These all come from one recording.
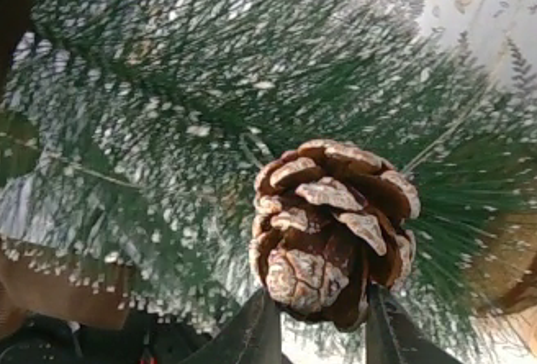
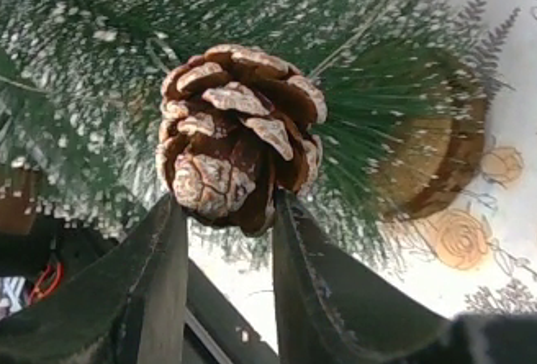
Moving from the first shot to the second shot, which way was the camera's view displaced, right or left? right
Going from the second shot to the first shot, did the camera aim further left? yes
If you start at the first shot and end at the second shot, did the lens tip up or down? down
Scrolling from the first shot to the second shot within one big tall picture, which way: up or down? down
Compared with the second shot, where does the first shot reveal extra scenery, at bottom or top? top
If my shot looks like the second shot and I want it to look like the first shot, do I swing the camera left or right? left
